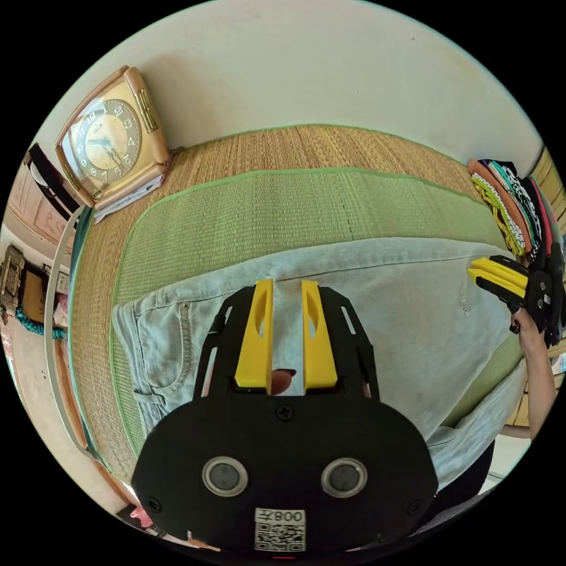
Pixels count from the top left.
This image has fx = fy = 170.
As for pixel (161,213) and pixel (198,307), the farther away is pixel (161,213).
The real-world distance between pixel (352,296) and pixel (230,253) is approximately 17.6 centimetres.
The depth of pixel (147,358) is 16.5 centimetres.
In camera coordinates, pixel (222,261) has a depth of 22.4 centimetres.
Pixel (352,296) lies at roughly 19.7 centimetres from the camera.
Looking through the camera, pixel (230,253) is about 22.7 centimetres away.
From where the picture was taken, pixel (402,360) is about 17.3 centimetres away.
